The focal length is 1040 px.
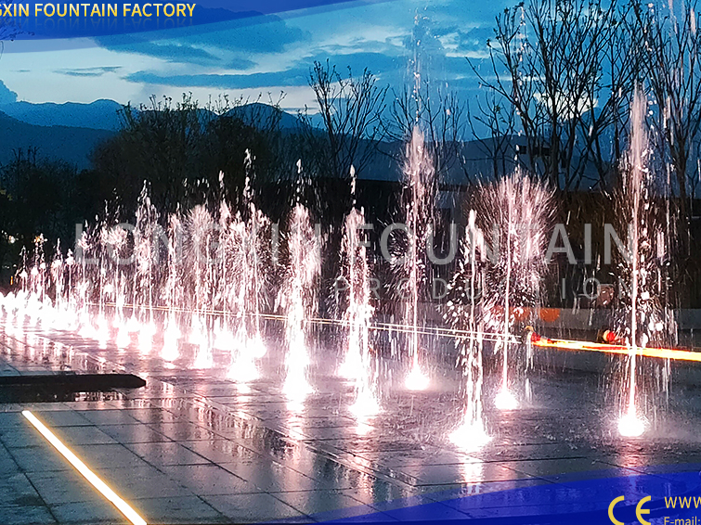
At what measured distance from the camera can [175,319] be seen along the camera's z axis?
31591 mm

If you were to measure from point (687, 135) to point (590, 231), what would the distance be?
4.06 m

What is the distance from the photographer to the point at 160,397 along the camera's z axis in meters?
12.3

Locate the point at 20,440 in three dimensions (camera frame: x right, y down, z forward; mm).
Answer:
(-2881, 1555, 9174)

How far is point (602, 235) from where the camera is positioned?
31587 mm

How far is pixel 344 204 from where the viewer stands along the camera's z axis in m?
49.4

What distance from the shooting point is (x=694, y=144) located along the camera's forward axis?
30.4m

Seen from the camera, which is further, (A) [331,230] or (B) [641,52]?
(A) [331,230]

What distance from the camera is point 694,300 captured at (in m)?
30.0

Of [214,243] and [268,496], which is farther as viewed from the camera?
[214,243]

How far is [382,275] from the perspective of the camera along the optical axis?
143ft

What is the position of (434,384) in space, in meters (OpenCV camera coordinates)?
(1.11, 1.62, 13.80)

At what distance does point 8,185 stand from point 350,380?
214 feet

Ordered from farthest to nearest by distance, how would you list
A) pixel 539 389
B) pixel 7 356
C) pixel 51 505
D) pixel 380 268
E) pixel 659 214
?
pixel 380 268, pixel 659 214, pixel 7 356, pixel 539 389, pixel 51 505

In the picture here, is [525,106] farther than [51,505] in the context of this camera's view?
Yes

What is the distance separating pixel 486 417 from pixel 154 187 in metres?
50.4

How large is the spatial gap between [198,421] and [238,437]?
1079mm

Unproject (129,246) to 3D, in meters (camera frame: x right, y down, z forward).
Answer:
(-13.36, -0.98, 63.32)

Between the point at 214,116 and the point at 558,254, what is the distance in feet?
111

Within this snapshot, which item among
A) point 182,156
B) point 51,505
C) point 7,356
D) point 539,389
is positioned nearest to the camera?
point 51,505

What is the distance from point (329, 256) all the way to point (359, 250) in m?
3.76

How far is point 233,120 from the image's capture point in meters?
60.3

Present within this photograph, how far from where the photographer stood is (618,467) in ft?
25.9
